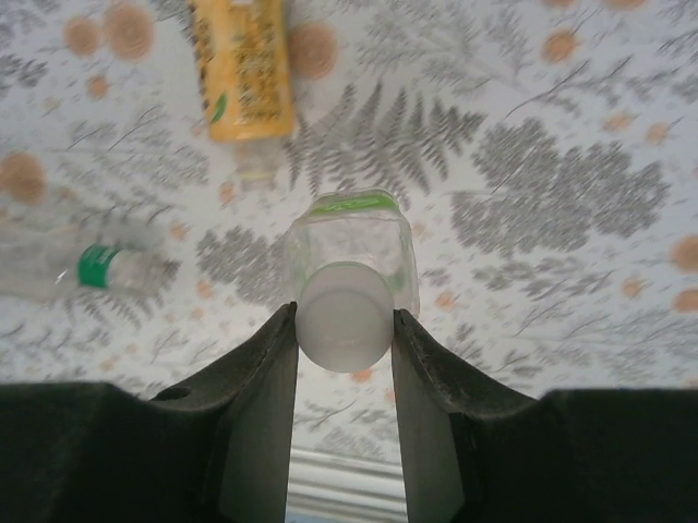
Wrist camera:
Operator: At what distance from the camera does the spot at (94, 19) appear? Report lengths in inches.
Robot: It's 13.2 in away.
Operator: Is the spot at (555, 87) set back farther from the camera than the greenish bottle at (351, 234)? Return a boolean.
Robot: true
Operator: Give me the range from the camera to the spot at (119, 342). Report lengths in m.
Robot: 0.434 m or so.
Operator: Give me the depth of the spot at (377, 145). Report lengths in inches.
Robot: The depth is 13.1 in.
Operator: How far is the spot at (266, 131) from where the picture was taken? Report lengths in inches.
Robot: 11.4 in from the camera.
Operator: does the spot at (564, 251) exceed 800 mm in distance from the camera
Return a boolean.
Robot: false
